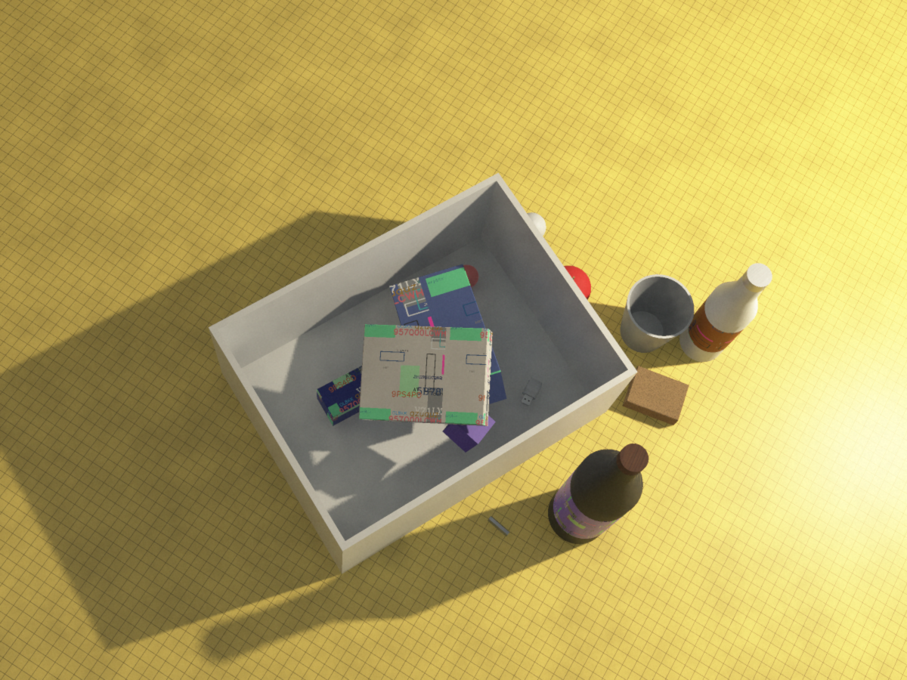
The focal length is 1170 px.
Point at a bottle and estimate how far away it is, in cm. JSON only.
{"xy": [725, 314], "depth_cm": 142.6}
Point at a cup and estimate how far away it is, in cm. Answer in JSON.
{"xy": [655, 313], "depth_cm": 157.1}
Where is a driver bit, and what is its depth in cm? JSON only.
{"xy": [498, 526], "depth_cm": 145.8}
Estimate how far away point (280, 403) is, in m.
1.488
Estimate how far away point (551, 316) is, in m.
1.507
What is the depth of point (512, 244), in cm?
150.0
